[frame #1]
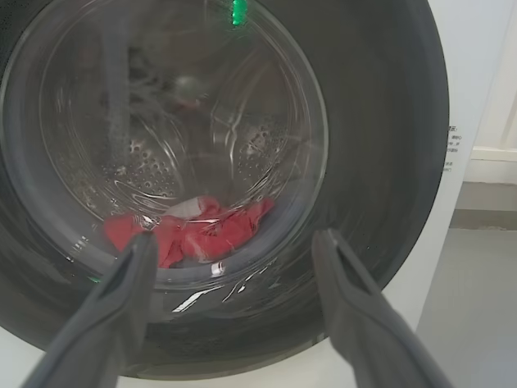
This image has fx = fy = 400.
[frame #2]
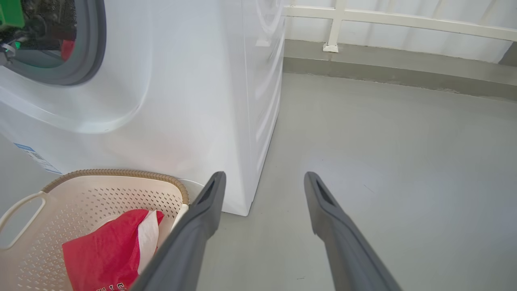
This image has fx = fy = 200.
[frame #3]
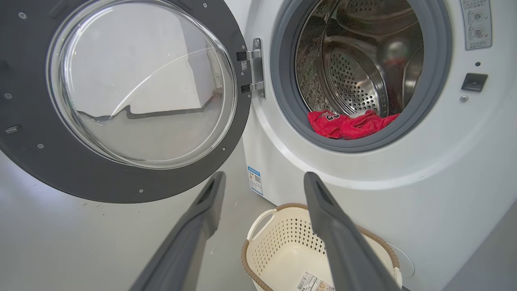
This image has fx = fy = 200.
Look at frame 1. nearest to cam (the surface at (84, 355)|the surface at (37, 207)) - the surface at (84, 355)
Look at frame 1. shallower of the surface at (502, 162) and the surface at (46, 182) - the surface at (46, 182)
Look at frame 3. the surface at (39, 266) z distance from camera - 24.3 inches
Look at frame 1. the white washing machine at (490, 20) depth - 14.3 inches
